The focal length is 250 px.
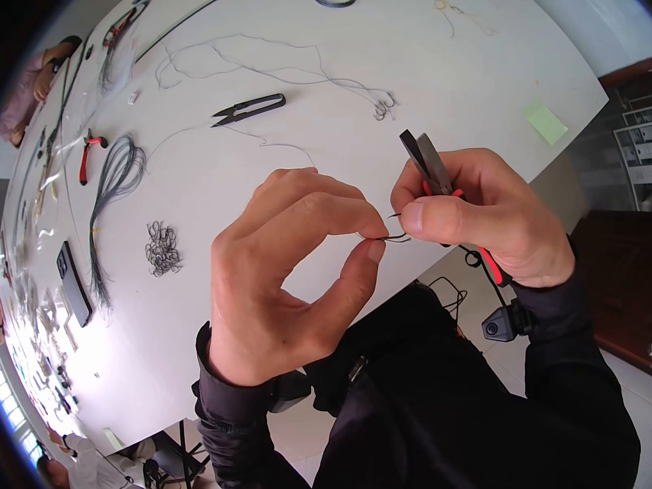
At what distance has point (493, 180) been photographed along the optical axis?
11.0cm

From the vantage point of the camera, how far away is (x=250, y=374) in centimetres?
11.9

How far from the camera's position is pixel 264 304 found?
10.0 cm

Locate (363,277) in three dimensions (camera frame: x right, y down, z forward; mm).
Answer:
(18, 16, 118)

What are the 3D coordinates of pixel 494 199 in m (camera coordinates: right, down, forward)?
(0.091, -0.026, 0.112)

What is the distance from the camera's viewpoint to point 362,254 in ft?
0.40

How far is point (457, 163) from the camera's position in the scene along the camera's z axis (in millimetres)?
120

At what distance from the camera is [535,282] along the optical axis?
0.420 feet

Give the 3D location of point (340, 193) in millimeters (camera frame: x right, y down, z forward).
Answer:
(7, -24, 117)

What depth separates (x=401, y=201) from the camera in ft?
0.43

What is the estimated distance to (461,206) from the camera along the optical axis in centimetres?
9.6

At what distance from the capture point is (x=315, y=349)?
4.55 inches
